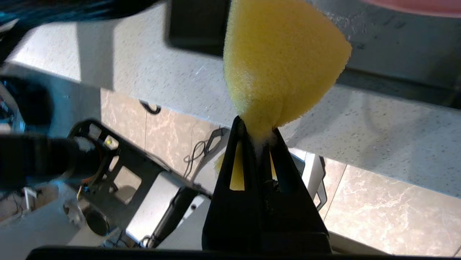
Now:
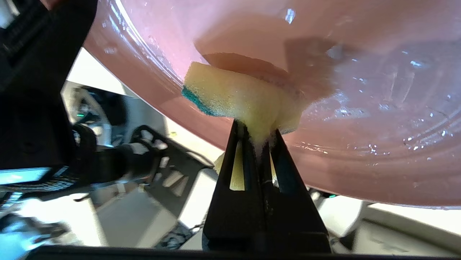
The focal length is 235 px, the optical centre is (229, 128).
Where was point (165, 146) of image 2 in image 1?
[117, 144]
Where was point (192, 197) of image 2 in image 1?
[145, 205]
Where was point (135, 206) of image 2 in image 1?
[49, 225]
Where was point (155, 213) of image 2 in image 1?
[75, 232]
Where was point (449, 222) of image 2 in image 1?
[365, 237]
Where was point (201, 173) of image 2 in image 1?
[159, 177]
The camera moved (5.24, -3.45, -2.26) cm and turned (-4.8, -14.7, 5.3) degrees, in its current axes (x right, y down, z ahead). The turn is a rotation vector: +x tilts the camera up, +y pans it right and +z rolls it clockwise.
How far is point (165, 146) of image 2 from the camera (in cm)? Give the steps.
Match in image 1: (117, 144)
Lens distortion: small
Corrected for the turn = (117, 144) rotated by (4.8, 14.7, -5.3) degrees = (185, 130)
Parallax in x = 185 - 165 = 20 px
Pixels from centre = 185 - 229 = -44 px
Depth = (focal length * move right - pixels from centre * move ahead) / parallax = (235 * 5.24 - (-44) * (-2.26)) / 20 = (1231.4 - 99.44) / 20 = 1131.96 / 20 = 56.6 cm
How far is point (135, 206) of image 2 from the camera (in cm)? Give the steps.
Match in image 1: (49, 225)
Lens distortion: small
Corrected for the turn = (49, 225) rotated by (4.8, 14.7, -5.3) degrees = (141, 202)
Parallax in x = 141 - 135 = 6 px, too small to triangulate
Depth by eye ≈ 204.5 cm
